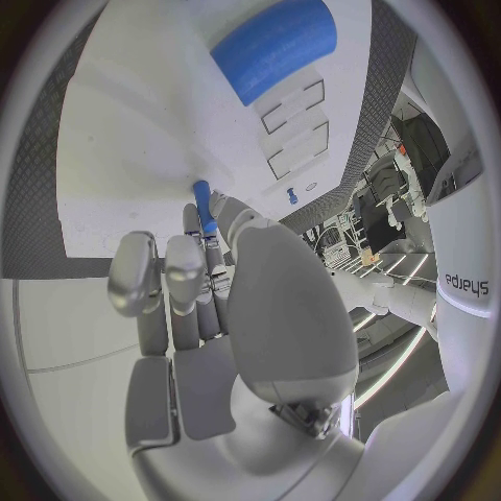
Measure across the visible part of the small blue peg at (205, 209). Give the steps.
Real size ≈ 4.8 cm
Edges: (199, 180), (210, 232)
Size in the image = sqrt((210 - 199)^2 + (232 - 180)^2) = 53 px
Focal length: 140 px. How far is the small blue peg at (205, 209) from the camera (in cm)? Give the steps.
Depth = focal length * real size / size in the image = 140 * 4.8 / 53 = 12.7 cm
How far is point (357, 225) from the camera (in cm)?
233.2
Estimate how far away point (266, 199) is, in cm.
22.4
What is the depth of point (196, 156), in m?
0.112
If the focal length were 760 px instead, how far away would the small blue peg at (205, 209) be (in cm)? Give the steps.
Depth = focal length * real size / size in the image = 760 * 4.8 / 53 = 68.8 cm
